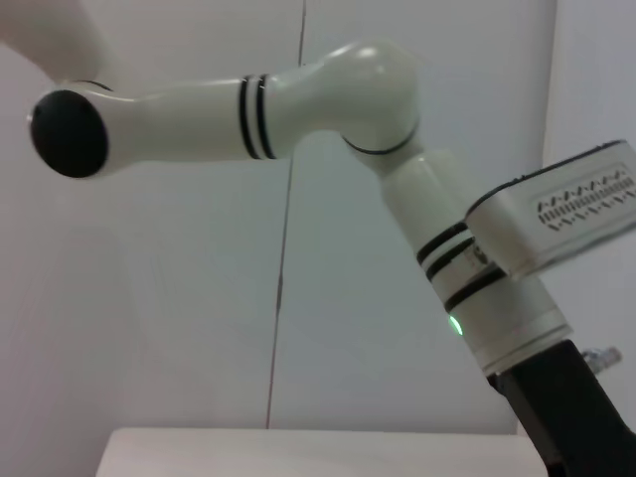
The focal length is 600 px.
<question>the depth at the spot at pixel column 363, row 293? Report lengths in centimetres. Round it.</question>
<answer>It's about 83 centimetres away.</answer>
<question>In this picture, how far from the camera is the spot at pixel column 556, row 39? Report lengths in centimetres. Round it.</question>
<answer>About 84 centimetres.</answer>
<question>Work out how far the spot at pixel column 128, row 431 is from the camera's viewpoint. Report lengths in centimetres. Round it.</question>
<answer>The camera is 76 centimetres from the spot at pixel column 128, row 431.</answer>
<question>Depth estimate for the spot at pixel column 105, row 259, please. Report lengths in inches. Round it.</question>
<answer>Roughly 30 inches.</answer>
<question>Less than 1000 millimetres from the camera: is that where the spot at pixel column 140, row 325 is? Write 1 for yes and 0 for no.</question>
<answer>1</answer>
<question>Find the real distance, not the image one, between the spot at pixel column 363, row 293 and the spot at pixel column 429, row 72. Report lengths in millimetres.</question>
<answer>I'd say 314 millimetres.</answer>
